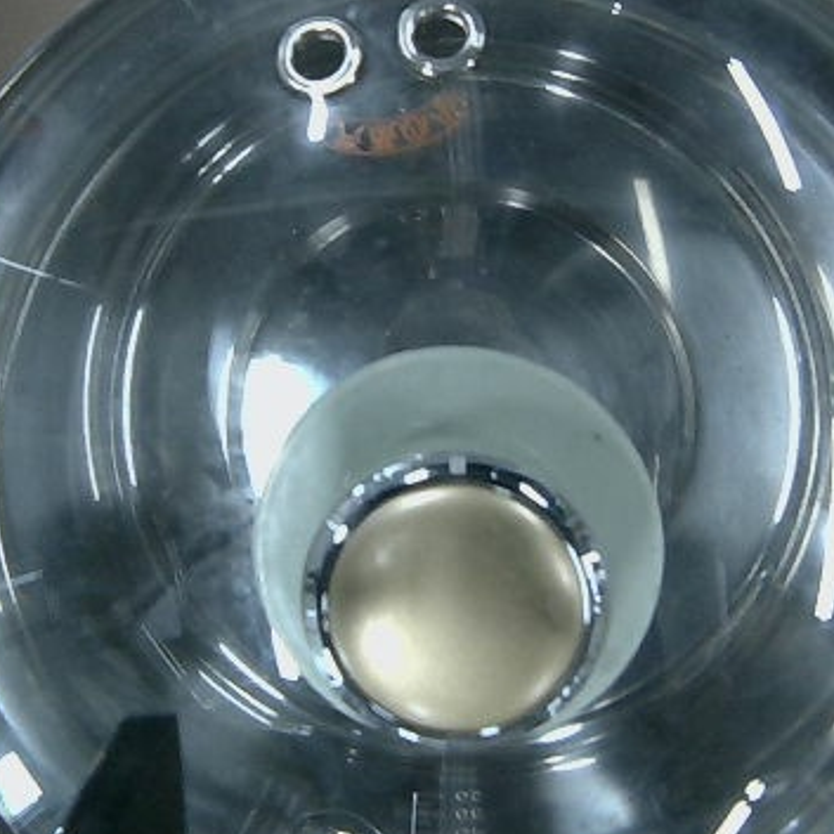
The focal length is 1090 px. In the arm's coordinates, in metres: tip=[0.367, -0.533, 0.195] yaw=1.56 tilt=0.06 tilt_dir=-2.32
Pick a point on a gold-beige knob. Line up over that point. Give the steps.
Gold-beige knob: pixel (454, 606)
Where the gripper would land: (508, 738)
Gap right in the image ≈ -0.007 m
Gap up in the image ≈ 0.021 m
Image right, in the arm's axes = (cos(yaw), sin(yaw)) = (cos(1.56), sin(1.56)) = (0.011, 1.000)
Image up, in the arm's axes = (-sin(yaw), cos(yaw)) = (-1.000, 0.011)
Move = gap right × image right + gap up × image up = -0.007 × (0.011, 1.000) + 0.021 × (-1.000, 0.011) = (-0.021, -0.007) m
New position = tip + move = (0.367, -0.533) + (-0.021, -0.007) = (0.346, -0.540) m
Distance to move = √((-0.021)² + (-0.007)²) = 0.022 m
Lined up to begin with (within 0.02 m)? 0.022 ≥ 0.02, so no
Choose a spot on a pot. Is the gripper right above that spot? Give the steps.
Pot: pixel (471, 357)
Where the gripper would land: (508, 738)
Gap right in the image ≈ -0.005 m
Gap up in the image ≈ 0.055 m
Image right, in the arm's axes = (cos(yaw), sin(yaw)) = (cos(1.56), sin(1.56)) = (0.011, 1.000)
Image up, in the arm's axes = (-sin(yaw), cos(yaw)) = (-1.000, 0.011)
Move = gap right × image right + gap up × image up = -0.005 × (0.011, 1.000) + 0.055 × (-1.000, 0.011) = (-0.055, -0.004) m
New position = tip + move = (0.367, -0.533) + (-0.055, -0.004) = (0.312, -0.537) m
Distance to move = √((-0.055)² + (-0.004)²) = 0.055 m
Lined up (within 0.02 m)? 0.055 ≥ 0.02, so no
